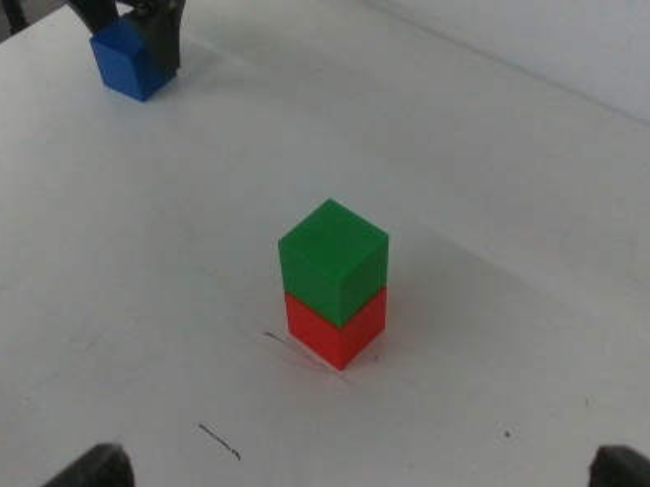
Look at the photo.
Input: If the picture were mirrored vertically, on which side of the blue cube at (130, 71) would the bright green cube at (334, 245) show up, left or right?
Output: Right
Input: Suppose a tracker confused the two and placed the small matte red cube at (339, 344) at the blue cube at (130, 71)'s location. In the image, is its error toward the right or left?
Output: Left
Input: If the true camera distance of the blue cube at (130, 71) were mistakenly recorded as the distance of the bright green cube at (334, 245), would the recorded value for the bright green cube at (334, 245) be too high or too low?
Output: Too high
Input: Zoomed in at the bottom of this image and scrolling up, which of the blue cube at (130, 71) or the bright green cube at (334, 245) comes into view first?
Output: The bright green cube
